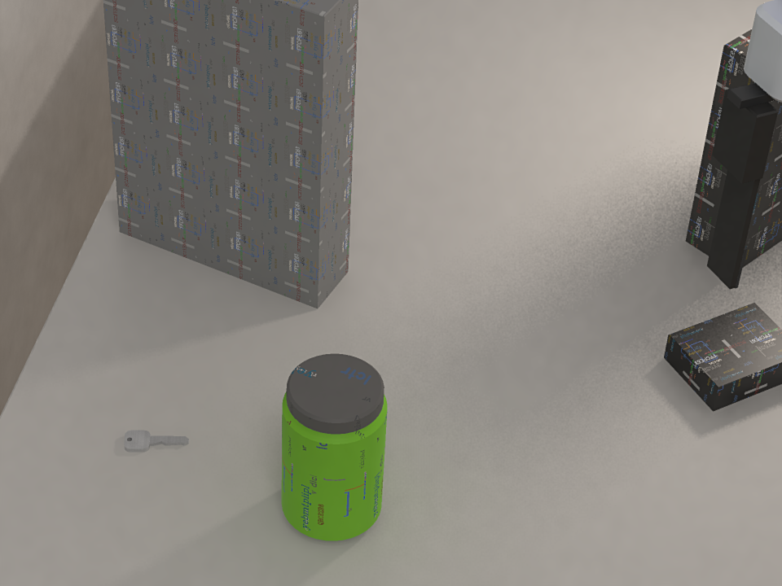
Which has the larger depth value, the key at x=145, y=440 or the spot at pixel x=104, y=99? spot at pixel x=104, y=99
Camera distance of the box at x=728, y=356, in cm? Leave out the unit. 151
Where along the depth axis is the jar at x=333, y=447, counting from the camera, in cm? Leave out the unit. 131
